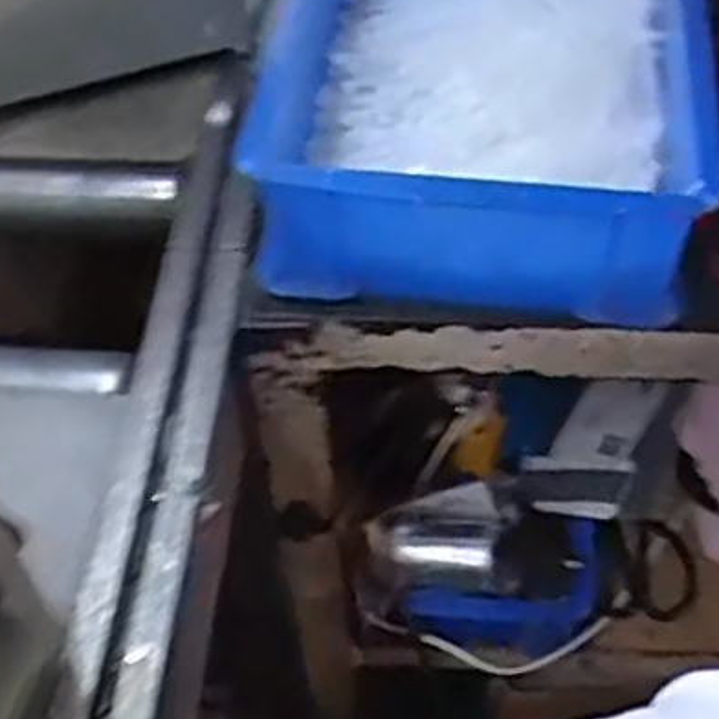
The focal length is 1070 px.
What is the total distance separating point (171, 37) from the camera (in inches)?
25.31

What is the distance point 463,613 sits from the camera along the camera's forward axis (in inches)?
29.90

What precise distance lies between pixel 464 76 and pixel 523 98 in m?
0.04

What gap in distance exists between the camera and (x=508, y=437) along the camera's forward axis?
85.7cm

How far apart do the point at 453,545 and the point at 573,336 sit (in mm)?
292

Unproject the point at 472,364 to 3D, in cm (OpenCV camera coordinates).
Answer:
(5.6, 0.2, 52.9)

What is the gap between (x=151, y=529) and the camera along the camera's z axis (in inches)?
18.15

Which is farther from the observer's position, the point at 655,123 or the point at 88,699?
the point at 655,123

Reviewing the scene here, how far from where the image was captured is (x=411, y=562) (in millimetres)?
765

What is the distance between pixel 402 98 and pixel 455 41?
0.05 meters

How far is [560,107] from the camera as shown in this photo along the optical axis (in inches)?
21.11

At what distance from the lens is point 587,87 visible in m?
0.55

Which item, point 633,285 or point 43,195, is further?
point 43,195

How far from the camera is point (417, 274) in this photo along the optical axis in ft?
1.61

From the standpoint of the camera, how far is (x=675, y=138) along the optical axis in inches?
19.84

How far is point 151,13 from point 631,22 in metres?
0.28

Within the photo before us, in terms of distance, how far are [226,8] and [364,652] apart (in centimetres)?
47.5

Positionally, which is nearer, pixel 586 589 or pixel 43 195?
pixel 43 195

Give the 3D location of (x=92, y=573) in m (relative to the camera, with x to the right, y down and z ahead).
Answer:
(-0.111, 0.089, 0.447)

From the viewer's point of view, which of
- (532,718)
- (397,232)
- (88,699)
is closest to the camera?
(88,699)

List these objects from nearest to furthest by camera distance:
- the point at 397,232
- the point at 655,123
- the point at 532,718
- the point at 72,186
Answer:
the point at 397,232
the point at 655,123
the point at 72,186
the point at 532,718

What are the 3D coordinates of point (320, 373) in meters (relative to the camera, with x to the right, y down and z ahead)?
(-0.020, 0.007, 0.533)

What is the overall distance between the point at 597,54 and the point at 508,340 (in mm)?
167
